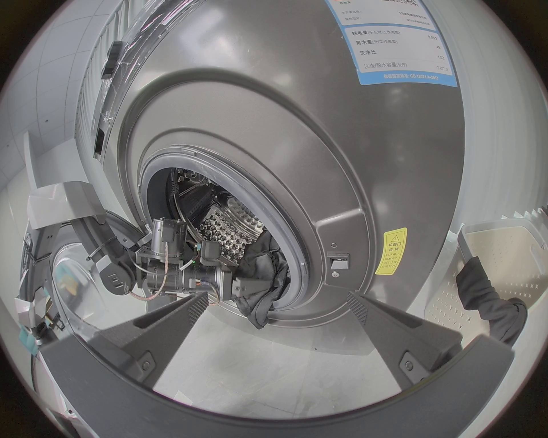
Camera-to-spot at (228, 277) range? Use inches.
8.5 inches

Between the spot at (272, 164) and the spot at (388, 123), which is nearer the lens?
the spot at (388, 123)

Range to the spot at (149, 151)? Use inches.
5.8 inches

